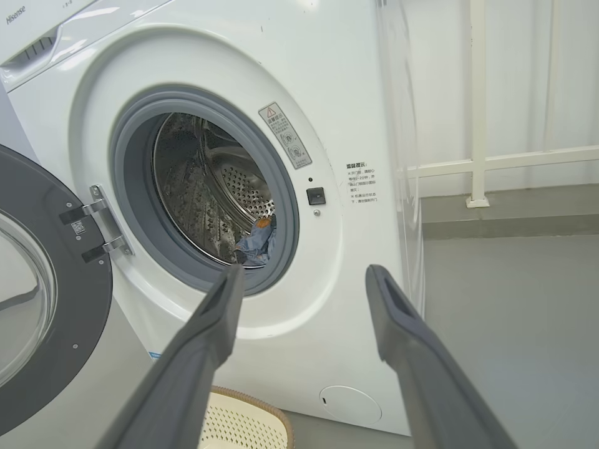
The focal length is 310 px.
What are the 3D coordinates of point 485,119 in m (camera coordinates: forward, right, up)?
(0.878, 0.544, 0.307)

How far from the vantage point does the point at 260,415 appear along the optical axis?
0.473 m

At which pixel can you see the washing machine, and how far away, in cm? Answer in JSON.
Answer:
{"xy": [333, 75], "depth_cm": 28.4}

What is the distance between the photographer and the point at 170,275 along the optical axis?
530 mm

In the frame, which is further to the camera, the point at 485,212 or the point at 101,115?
the point at 485,212

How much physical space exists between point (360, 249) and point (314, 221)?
67 millimetres

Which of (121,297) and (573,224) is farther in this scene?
(573,224)

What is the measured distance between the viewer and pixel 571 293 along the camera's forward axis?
0.712 m

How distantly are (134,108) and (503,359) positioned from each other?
0.775 m

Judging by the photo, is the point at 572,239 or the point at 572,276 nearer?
the point at 572,276

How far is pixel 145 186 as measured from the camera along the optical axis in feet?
1.644

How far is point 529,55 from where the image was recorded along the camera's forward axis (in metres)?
0.820

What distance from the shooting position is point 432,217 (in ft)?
3.306

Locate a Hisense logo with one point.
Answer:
[16, 14]

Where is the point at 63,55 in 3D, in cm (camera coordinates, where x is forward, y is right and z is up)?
(38.4, -31.4, 22.5)

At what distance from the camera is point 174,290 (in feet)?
1.783

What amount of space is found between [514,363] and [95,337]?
30.01 inches

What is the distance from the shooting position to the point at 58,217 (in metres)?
0.442

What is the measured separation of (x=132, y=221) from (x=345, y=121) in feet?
1.280
